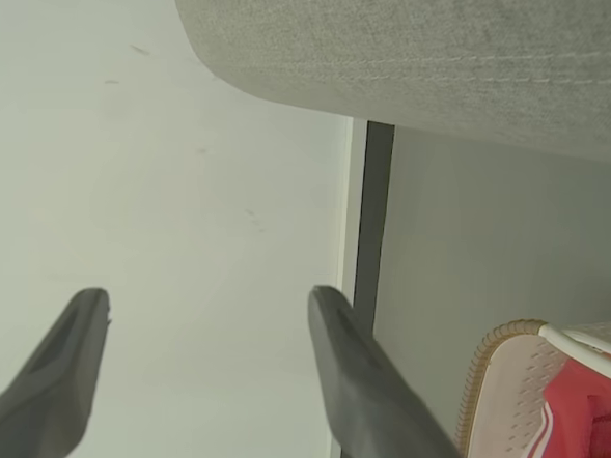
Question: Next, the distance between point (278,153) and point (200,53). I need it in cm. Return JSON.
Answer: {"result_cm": 27.1}

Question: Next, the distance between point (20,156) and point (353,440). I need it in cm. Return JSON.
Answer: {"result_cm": 60.7}

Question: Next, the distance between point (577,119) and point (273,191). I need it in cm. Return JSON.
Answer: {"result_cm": 55.7}

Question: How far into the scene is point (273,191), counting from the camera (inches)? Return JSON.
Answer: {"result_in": 27.8}

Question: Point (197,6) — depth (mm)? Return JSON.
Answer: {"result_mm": 364}

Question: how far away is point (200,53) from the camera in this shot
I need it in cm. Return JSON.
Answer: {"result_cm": 43.1}

